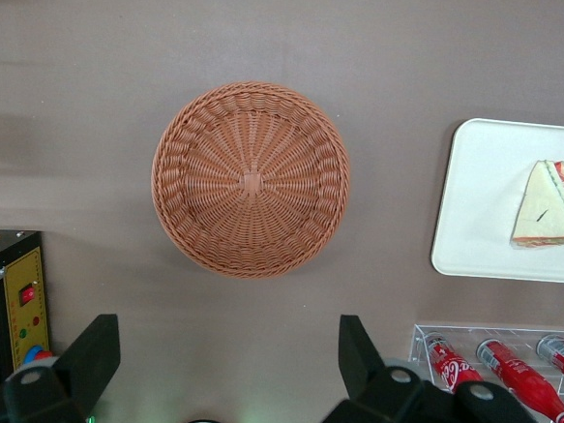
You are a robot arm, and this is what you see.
Homework: in the wrist camera image, how far above or below the gripper axis is the reddish-brown wicker basket at [250, 178]? Report lengths in cm.
1.5 centimeters up
